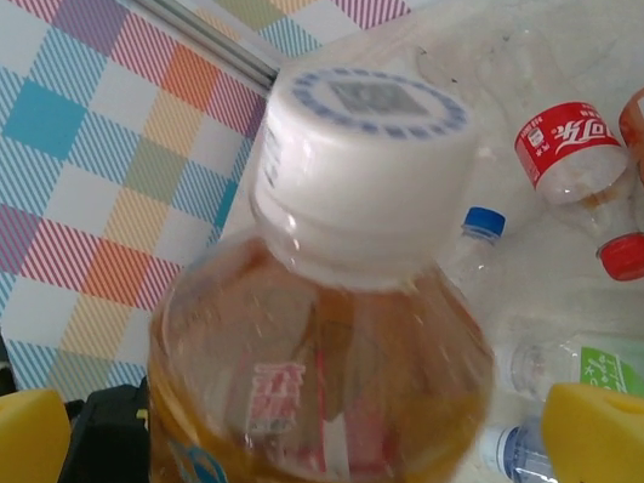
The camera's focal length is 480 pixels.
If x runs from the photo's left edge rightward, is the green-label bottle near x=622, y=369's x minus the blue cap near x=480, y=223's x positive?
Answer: yes
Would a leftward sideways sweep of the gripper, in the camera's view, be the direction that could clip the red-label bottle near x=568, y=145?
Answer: no
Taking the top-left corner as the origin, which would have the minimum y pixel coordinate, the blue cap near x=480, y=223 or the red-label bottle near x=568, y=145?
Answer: the red-label bottle
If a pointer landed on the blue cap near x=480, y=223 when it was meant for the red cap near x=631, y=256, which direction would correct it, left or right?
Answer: right
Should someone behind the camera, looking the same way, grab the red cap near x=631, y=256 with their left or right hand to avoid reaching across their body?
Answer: right
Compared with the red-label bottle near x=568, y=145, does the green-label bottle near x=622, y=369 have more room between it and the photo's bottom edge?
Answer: no
